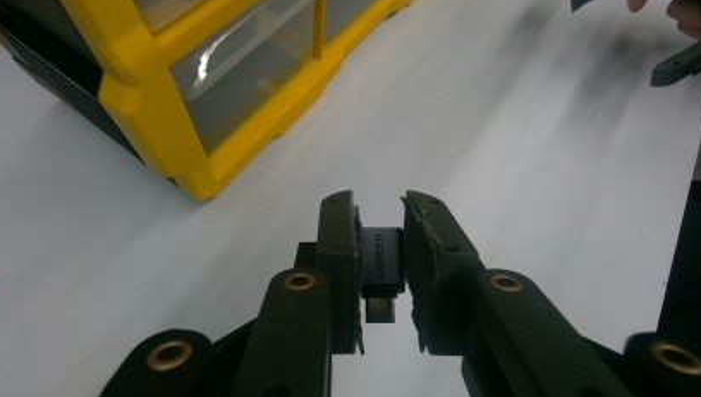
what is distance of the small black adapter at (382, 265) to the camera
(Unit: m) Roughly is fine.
0.10 metres
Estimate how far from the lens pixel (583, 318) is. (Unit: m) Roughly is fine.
0.24 metres
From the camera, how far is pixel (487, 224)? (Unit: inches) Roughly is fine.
10 inches
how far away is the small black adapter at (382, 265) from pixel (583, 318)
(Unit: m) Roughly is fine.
0.21 metres
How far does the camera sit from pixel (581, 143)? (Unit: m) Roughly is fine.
0.31 metres
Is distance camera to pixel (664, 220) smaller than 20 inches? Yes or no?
yes
